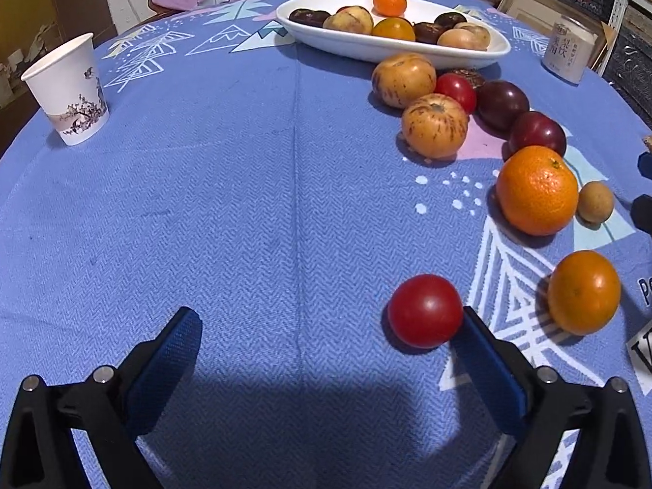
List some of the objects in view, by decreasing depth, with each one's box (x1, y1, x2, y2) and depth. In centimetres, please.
1. orange: [372, 17, 416, 42]; 21.0 cm
2. red cherry tomato: [435, 72, 477, 114]; 17.6 cm
3. orange: [496, 146, 579, 236]; 11.4 cm
4. red cherry tomato: [387, 274, 463, 349]; 9.3 cm

